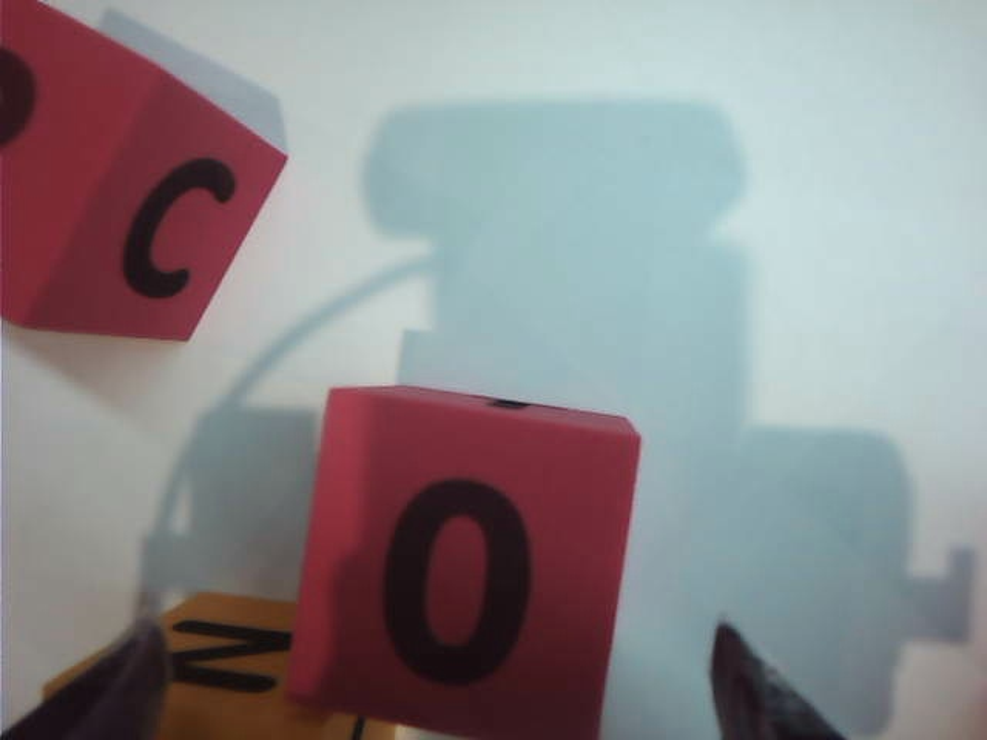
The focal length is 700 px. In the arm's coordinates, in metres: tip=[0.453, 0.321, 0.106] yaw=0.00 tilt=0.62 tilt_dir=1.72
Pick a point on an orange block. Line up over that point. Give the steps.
Orange block: at (227, 640)
Spot straight below the gripper: (455, 613)
Error right in the picture ≈ -0.049 m
Error up in the picture ≈ -0.014 m
Picture right, in the arm's axes = (cos(yaw), sin(yaw)) = (cos(0.00), sin(0.00)) = (1.000, 0.000)
Picture up, in the arm's axes = (-sin(yaw), cos(yaw)) = (0.000, 1.000)
Move = error right × picture right + error up × picture up = -0.049 × (1.000, 0.000) + (-0.014) × (0.000, 1.000) = (-0.049, -0.014) m
New position = tip + move = (0.453, 0.321) + (-0.049, -0.014) = (0.404, 0.307) m
Length of the move = √((-0.049)² + (-0.014)²) = 0.051 m
Lined up already (within 0.02 m)? 0.051 ≥ 0.02, so no
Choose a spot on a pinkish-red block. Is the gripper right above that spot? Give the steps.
Pinkish-red block: at (471, 515)
Spot straight below the gripper: (455, 613)
Error right in the picture ≈ 0.002 m
Error up in the picture ≈ 0.015 m
Picture right, in the arm's axes = (cos(yaw), sin(yaw)) = (cos(0.00), sin(0.00)) = (1.000, 0.000)
Picture up, in the arm's axes = (-sin(yaw), cos(yaw)) = (0.000, 1.000)
Move = error right × picture right + error up × picture up = 0.002 × (1.000, 0.000) + 0.015 × (0.000, 1.000) = (0.002, 0.015) m
New position = tip + move = (0.453, 0.321) + (0.002, 0.015) = (0.455, 0.336) m
Length of the move = √(0.002² + 0.015²) = 0.015 m
Lined up (within 0.02 m)? 0.015 < 0.02, so yes
